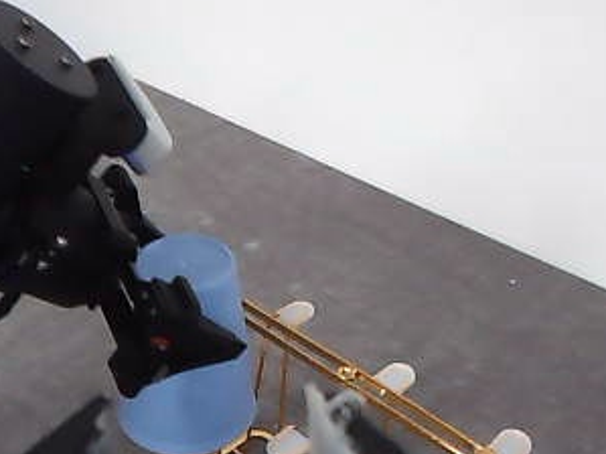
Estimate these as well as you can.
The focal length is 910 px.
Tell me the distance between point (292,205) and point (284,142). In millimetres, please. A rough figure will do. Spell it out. one hundred thirty-five millimetres
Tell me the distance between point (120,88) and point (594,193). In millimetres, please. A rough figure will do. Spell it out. five hundred ninety-nine millimetres
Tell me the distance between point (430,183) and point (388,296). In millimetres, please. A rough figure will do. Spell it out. one hundred eighty-one millimetres
